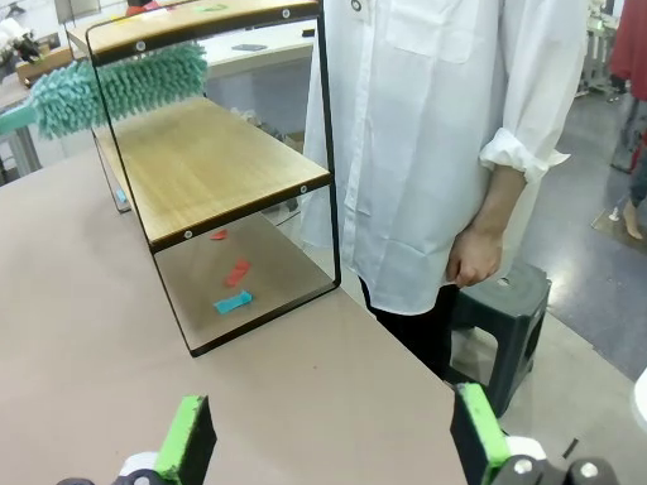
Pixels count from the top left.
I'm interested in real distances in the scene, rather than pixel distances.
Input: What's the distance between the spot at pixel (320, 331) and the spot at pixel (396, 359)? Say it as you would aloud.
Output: Nine centimetres.
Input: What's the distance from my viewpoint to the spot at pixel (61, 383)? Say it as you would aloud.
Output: Forty-six centimetres.
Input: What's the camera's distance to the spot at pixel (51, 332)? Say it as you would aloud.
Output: Fifty-three centimetres.
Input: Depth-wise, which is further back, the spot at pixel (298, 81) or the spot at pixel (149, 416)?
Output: The spot at pixel (298, 81).
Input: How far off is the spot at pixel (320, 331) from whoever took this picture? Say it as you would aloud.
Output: Fifty-two centimetres.
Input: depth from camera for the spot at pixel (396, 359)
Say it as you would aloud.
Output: Forty-eight centimetres.
